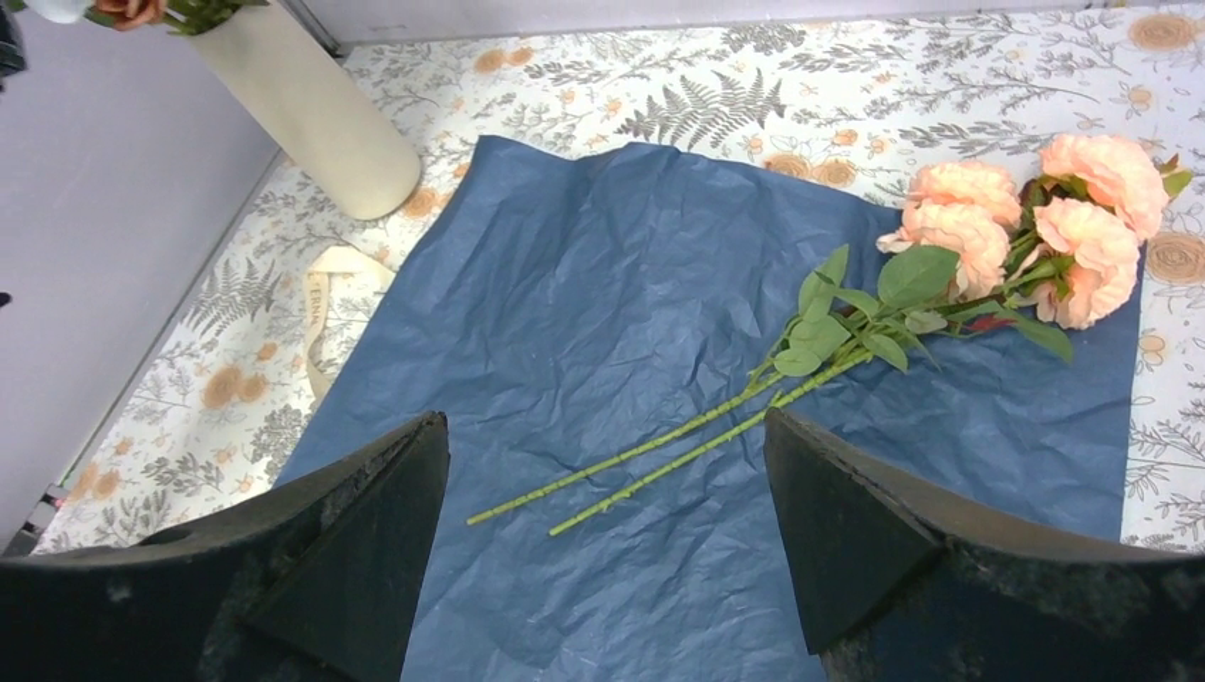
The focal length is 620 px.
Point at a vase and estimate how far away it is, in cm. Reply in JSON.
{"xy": [286, 81], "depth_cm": 49.7}
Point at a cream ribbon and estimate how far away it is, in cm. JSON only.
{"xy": [340, 262], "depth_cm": 60.4}
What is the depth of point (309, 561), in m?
0.081
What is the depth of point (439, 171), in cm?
64.0
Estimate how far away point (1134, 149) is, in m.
0.357
